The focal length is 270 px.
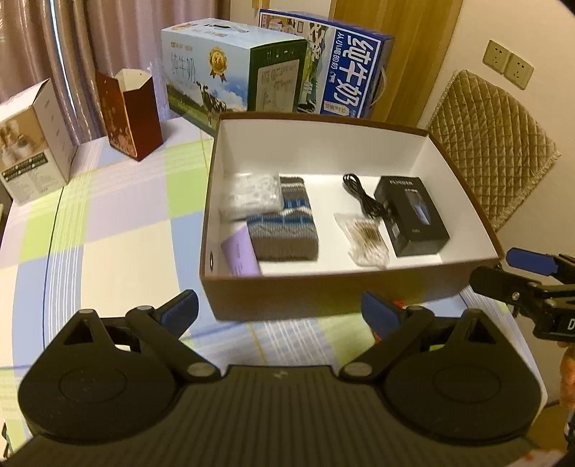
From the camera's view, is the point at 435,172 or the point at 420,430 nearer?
the point at 420,430

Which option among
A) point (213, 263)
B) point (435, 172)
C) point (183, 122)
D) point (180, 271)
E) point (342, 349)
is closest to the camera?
point (213, 263)

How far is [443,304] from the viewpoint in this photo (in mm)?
323

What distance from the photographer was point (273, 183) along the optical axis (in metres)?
0.370

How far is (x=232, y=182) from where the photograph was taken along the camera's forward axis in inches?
14.78

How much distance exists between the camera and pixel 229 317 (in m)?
0.274

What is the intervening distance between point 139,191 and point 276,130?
238 mm

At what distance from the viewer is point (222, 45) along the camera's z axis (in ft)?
1.045

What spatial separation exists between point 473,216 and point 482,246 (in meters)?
0.045

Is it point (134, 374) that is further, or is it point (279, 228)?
point (279, 228)

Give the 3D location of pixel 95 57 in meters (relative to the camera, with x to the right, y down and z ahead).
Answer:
(-0.858, -0.792, 0.822)

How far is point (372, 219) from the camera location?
1.276 feet

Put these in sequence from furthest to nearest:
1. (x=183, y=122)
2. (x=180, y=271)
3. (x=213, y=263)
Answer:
(x=183, y=122), (x=180, y=271), (x=213, y=263)

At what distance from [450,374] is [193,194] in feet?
1.309

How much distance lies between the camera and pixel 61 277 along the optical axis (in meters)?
0.282

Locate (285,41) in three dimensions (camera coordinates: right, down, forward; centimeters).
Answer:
(0.8, -27.8, 32.8)

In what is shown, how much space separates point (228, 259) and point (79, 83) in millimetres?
1222

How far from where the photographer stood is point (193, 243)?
1.137ft

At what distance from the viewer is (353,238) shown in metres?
0.361

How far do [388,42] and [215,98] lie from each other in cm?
33.4

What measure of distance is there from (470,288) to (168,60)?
0.689m

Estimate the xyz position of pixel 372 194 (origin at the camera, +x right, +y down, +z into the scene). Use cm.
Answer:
(15.4, -5.6, 43.1)
